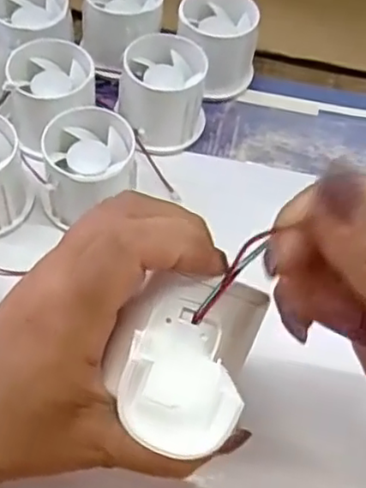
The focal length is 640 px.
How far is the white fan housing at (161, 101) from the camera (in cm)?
39.6
